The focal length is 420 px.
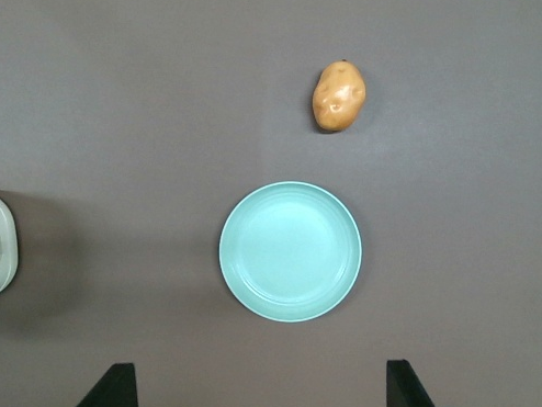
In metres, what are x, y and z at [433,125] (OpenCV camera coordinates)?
(0.232, -0.111, 0.592)

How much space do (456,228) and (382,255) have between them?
0.115 meters

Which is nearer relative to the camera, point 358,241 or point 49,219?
point 358,241

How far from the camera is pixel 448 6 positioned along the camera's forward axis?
1.910ft

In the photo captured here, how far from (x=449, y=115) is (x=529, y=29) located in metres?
0.165

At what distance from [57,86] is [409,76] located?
1.631 feet

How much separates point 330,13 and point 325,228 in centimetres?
30.1

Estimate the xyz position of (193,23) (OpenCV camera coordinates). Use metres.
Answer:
(-0.107, -0.251, 0.599)

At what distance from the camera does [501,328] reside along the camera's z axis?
60.5cm

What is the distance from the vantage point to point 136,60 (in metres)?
0.605

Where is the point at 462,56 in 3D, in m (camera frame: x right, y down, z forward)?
(0.271, -0.208, 0.585)

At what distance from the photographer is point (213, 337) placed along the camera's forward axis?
62.3cm

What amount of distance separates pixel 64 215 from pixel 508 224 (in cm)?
64.4

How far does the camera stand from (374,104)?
0.594 meters

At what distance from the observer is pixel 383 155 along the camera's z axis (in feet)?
1.961

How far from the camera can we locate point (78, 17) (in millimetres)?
605

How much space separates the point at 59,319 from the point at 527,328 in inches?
27.28

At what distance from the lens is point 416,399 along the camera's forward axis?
0.349 ft

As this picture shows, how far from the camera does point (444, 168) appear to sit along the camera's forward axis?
59.5 centimetres
